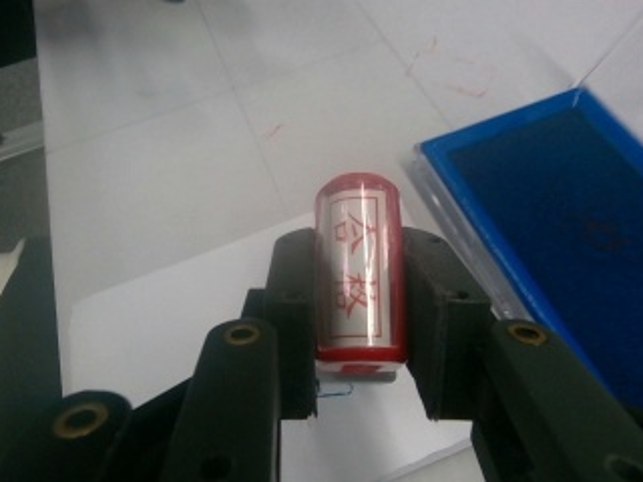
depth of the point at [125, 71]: 26 centimeters
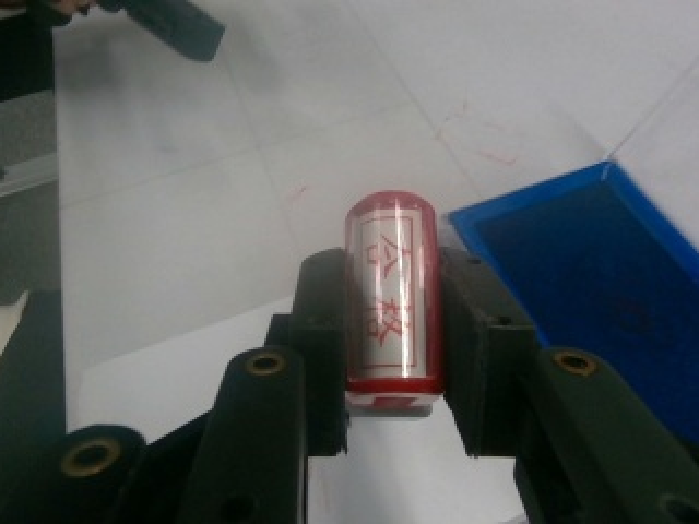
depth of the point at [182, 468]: 7 centimeters
